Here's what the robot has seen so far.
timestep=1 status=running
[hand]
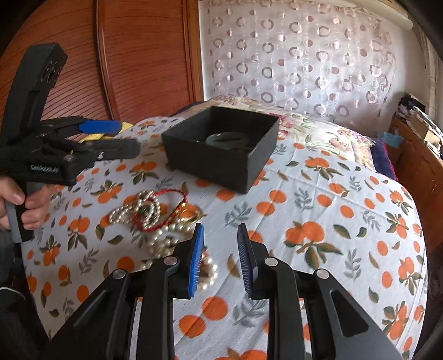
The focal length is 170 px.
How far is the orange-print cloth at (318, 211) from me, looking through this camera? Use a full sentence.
The orange-print cloth at (318, 211) appears at a camera distance of 17 cm.

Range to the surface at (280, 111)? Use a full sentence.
The surface at (280, 111) is at a depth of 116 cm.

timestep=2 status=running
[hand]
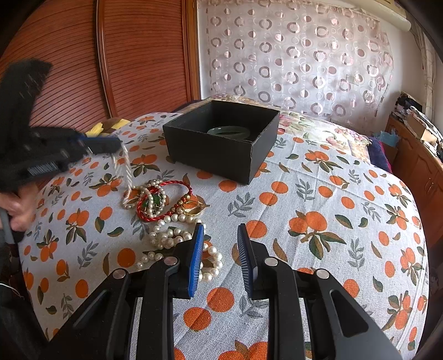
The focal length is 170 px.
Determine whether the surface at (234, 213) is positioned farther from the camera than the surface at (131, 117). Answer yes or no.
no

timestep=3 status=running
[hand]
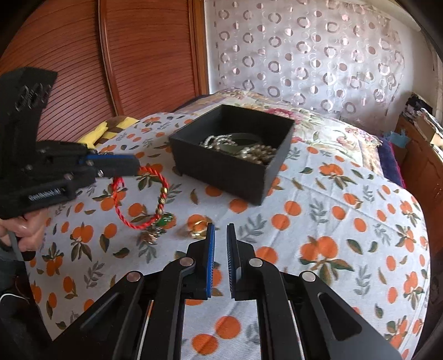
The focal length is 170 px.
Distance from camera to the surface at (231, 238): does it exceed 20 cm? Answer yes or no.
no

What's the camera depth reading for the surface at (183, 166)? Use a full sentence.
By my estimate, the surface at (183, 166) is 22 cm from the camera.

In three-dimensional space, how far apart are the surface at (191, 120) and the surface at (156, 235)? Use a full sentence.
The distance separating the surface at (191, 120) and the surface at (156, 235) is roughly 27 cm.

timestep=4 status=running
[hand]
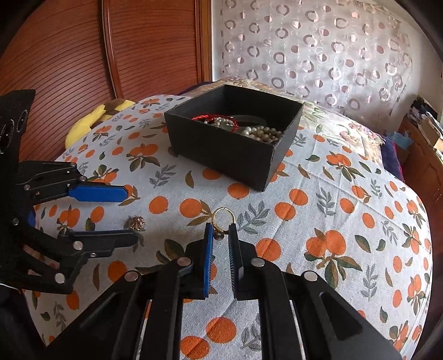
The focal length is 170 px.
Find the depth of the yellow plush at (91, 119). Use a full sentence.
The estimated depth of the yellow plush at (91, 119) from the camera is 42 cm.

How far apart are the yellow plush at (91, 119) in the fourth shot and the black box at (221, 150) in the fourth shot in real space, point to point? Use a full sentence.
The actual distance between the yellow plush at (91, 119) in the fourth shot and the black box at (221, 150) in the fourth shot is close to 54 cm.

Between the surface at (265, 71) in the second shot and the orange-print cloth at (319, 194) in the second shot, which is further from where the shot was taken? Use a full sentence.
In terms of distance to the camera, between the orange-print cloth at (319, 194) in the second shot and the surface at (265, 71) in the second shot the larger belongs to the surface at (265, 71) in the second shot.

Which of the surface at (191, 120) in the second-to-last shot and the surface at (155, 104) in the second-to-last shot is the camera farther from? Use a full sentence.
Of the pair the surface at (191, 120) in the second-to-last shot and the surface at (155, 104) in the second-to-last shot, the one farther out is the surface at (155, 104) in the second-to-last shot.

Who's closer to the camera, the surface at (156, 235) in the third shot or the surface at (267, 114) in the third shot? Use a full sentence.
Of the surface at (156, 235) in the third shot and the surface at (267, 114) in the third shot, the one in front from the camera's view is the surface at (156, 235) in the third shot.

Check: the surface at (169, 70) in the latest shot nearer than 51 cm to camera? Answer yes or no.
no

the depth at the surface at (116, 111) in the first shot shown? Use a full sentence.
The estimated depth of the surface at (116, 111) in the first shot shown from the camera is 75 cm.

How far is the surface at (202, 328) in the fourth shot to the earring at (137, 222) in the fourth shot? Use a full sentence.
A string stretched from the surface at (202, 328) in the fourth shot to the earring at (137, 222) in the fourth shot would measure 11 cm.

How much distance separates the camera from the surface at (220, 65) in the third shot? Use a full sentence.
Looking through the camera, the surface at (220, 65) in the third shot is about 181 cm away.

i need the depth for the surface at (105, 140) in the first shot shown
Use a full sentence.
Measured from the camera, the surface at (105, 140) in the first shot shown is 11 cm away.

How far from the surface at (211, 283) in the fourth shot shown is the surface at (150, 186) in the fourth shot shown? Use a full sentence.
Measured in 3D, the distance from the surface at (150, 186) in the fourth shot shown to the surface at (211, 283) in the fourth shot shown is 12 cm.

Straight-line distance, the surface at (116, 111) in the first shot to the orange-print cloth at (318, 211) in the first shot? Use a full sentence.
The orange-print cloth at (318, 211) in the first shot lies at a distance from the surface at (116, 111) in the first shot of about 100 cm.

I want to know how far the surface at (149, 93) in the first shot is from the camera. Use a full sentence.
The range from the camera to the surface at (149, 93) in the first shot is 90 cm.

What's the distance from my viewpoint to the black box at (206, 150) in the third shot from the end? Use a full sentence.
The black box at (206, 150) in the third shot from the end lies at roughly 19 cm from the camera.

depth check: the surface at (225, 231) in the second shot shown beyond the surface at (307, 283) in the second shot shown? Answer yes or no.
yes

